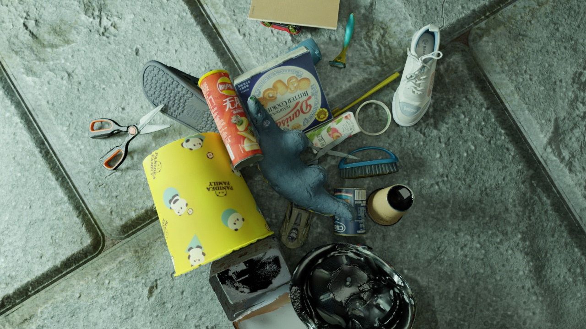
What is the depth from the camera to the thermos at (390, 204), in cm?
95.7
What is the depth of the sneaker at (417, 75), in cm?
98.1
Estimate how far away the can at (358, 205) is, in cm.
98.5
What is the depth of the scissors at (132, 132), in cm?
99.9
